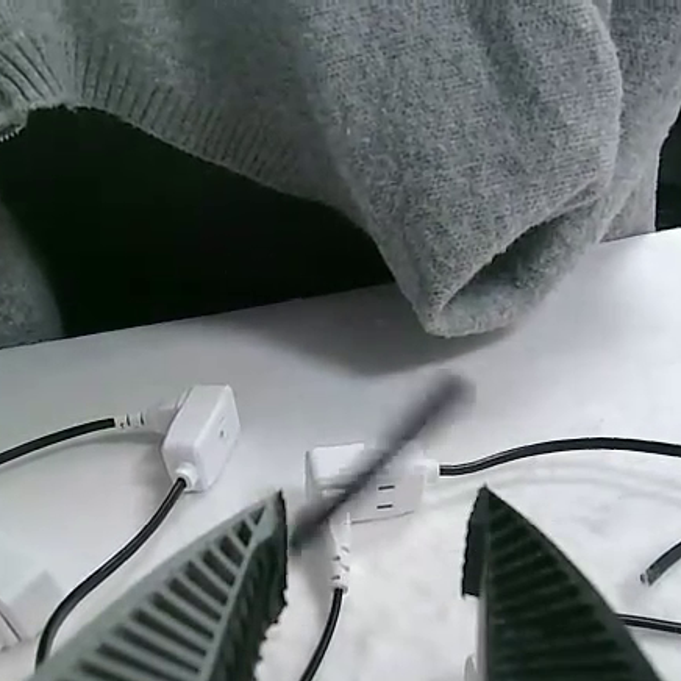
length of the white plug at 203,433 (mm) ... 41
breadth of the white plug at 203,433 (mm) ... 27
